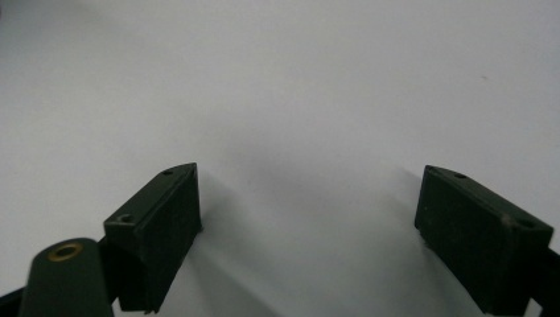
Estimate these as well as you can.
How much distance separates the camera from the surface at (351, 115) in mm?
126
What depth would a depth sensor at the camera report for the surface at (209, 223) in mm?
104
Which is more close to camera, the surface at (309, 235) or the surface at (108, 105)?
surface at (309, 235)
Judge whether the surface at (83, 153) lies more than 240 mm away from the camera. Return a boolean.
False
Distance of the surface at (359, 98) from the lens in mm?
131
how far between the surface at (309, 235) and the surface at (108, 105)
In mm, please.
106
